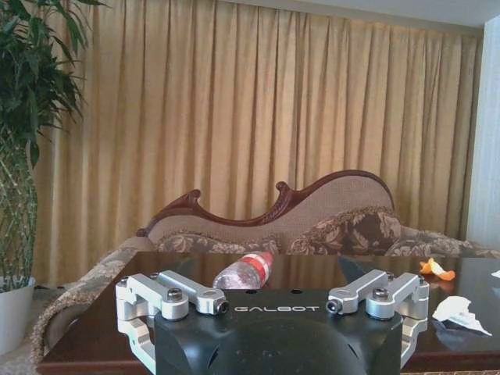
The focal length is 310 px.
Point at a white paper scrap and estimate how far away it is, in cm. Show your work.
Pixel: (454, 308)
Endpoints: (462, 325), (469, 300)
Apparent size = sqrt((469 - 462)**2 + (325 - 300)**2) = 26 px
Actual size ~ 3.9 cm
Distance from the camera = focal length * actual size / apparent size = 310 * 3.9 / 26 = 46.5 cm
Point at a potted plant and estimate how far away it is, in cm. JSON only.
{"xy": [39, 89], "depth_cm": 161.3}
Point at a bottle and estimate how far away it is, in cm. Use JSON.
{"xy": [248, 273], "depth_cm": 50.1}
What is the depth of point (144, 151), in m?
2.401
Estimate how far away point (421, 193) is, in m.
2.779
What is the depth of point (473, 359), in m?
0.408
